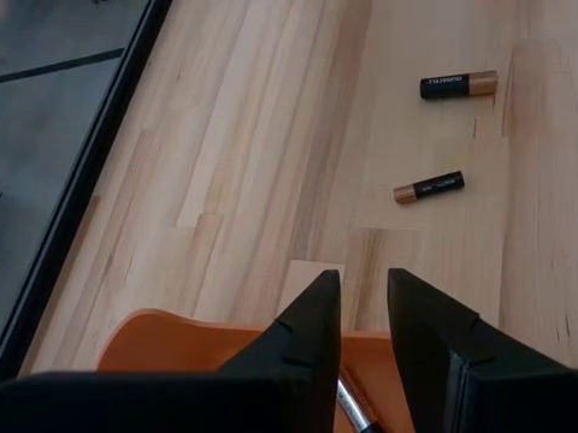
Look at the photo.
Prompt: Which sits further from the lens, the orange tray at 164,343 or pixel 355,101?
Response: Of pixel 355,101 and the orange tray at 164,343, the one with the larger depth is pixel 355,101.

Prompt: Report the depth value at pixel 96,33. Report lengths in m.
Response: Relative to the camera, pixel 96,33 sits at a depth of 2.615 m.

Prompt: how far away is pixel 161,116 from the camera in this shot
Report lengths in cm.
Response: Pixel 161,116 appears at a camera distance of 41.2 cm.

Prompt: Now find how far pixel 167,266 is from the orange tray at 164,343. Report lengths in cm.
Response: The estimated distance from pixel 167,266 to the orange tray at 164,343 is 10.9 cm.

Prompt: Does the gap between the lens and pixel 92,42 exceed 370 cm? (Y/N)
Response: N.

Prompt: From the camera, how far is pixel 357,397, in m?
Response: Measured from the camera, pixel 357,397 is 0.203 m away.

